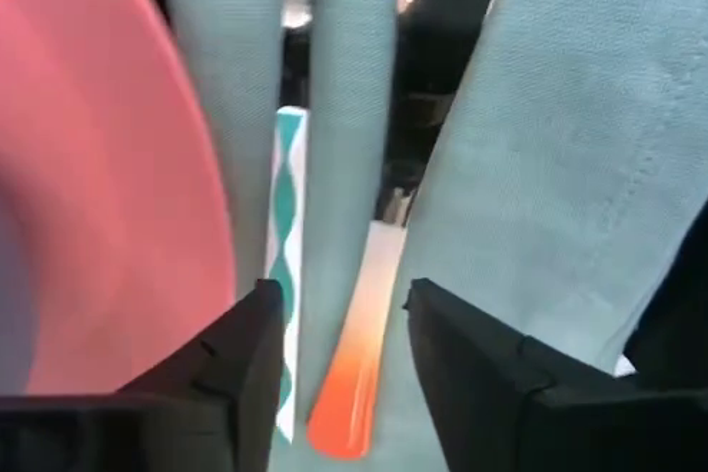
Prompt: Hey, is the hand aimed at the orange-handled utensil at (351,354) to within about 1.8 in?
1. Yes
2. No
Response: 1

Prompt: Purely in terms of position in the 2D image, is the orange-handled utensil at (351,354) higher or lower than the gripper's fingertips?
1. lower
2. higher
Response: 1

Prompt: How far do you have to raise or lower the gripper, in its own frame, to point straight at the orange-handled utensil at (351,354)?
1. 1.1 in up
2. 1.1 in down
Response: 2

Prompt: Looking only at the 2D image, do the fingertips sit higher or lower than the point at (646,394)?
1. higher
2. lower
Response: 1

